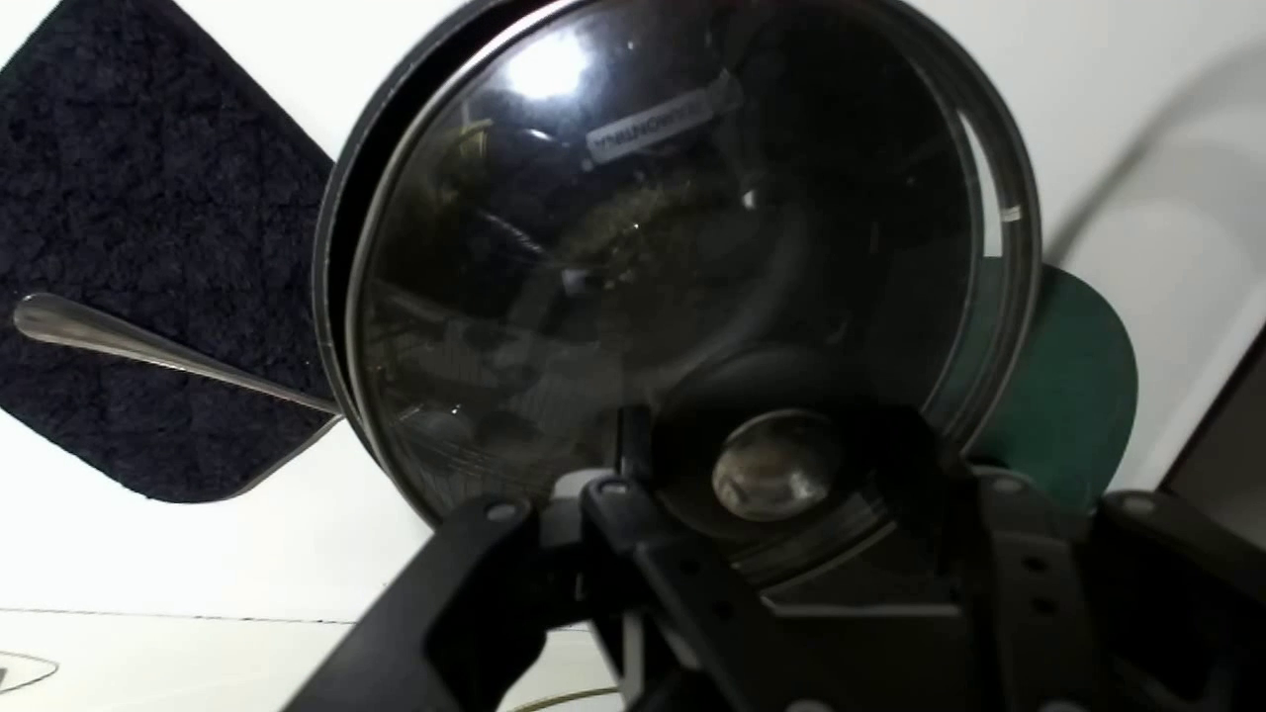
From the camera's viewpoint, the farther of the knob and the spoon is the spoon.
